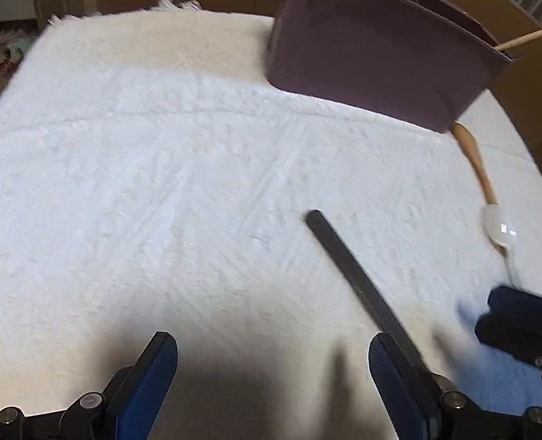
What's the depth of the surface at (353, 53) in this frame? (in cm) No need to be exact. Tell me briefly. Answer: The range from the camera to the surface at (353, 53) is 20 cm.
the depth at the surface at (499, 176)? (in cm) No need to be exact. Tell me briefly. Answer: Looking through the camera, the surface at (499, 176) is about 26 cm away.
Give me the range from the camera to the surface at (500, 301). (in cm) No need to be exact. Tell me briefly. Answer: Relative to the camera, the surface at (500, 301) sits at a depth of 13 cm.
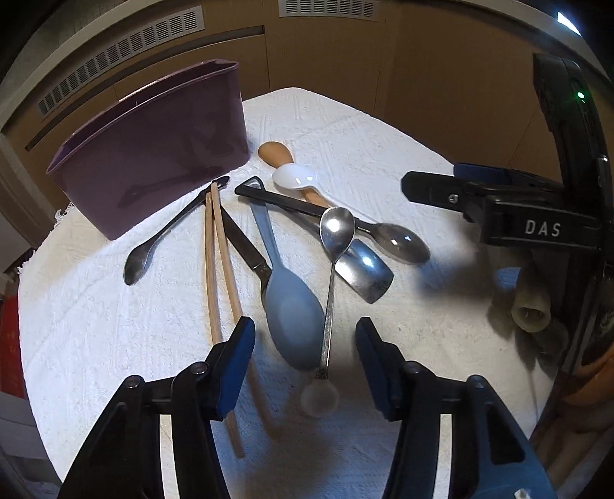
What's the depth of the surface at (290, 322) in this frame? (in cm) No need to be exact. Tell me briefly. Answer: The range from the camera to the surface at (290, 322) is 15 cm.
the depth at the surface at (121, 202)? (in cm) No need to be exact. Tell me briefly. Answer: Looking through the camera, the surface at (121, 202) is about 18 cm away.
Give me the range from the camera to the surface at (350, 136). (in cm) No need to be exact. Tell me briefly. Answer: Relative to the camera, the surface at (350, 136) sits at a depth of 28 cm.
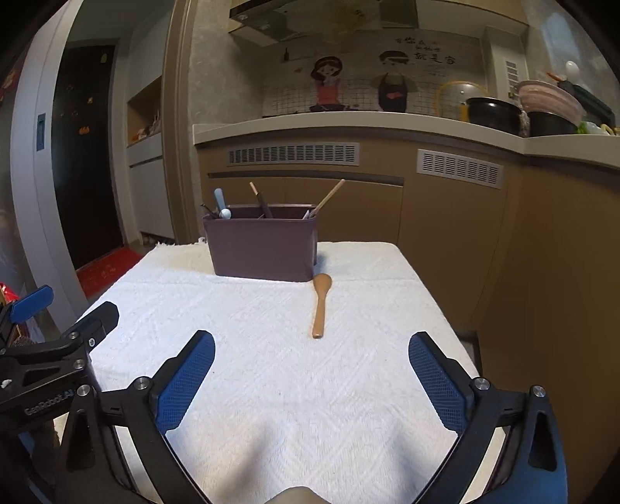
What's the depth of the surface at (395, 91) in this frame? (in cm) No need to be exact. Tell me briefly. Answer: The range from the camera to the surface at (395, 91) is 100 cm.
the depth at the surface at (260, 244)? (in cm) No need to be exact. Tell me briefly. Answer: Looking through the camera, the surface at (260, 244) is about 36 cm away.
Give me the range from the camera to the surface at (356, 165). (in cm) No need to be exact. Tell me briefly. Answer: Relative to the camera, the surface at (356, 165) sits at a depth of 75 cm.
